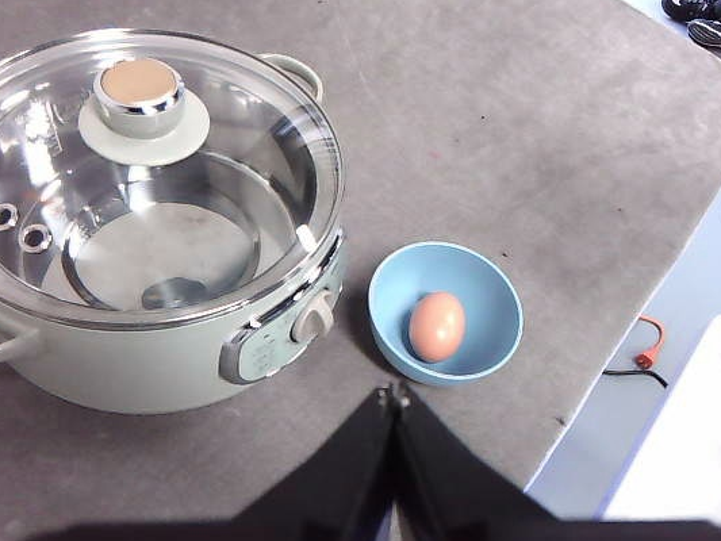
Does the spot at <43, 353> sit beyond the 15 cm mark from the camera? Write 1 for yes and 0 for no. 1
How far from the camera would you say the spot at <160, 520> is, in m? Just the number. 0.400
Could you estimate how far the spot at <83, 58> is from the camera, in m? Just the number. 0.421
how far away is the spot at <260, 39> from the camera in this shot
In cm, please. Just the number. 67.3
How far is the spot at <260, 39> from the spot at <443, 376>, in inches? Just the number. 17.3
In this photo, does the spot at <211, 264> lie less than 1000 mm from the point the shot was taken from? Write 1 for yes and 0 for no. 1
